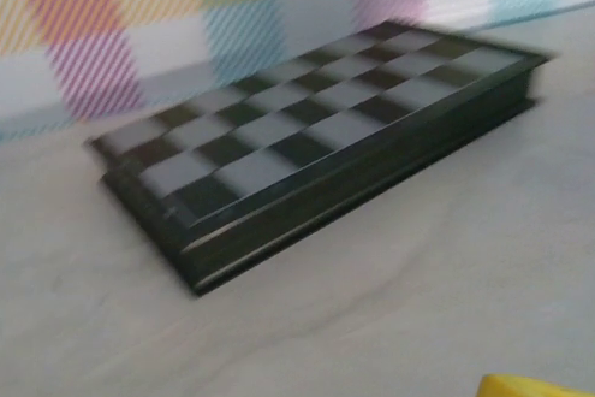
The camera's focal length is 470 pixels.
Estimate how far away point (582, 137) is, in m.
0.363
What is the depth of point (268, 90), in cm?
41.7
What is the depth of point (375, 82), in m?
0.398
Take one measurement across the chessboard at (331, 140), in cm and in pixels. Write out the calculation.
True span ≈ 36.0 cm
Endpoints: (136, 220), (545, 54)
Apparent span = √((545 − 136)² + (220 − 54)²) = 441 px
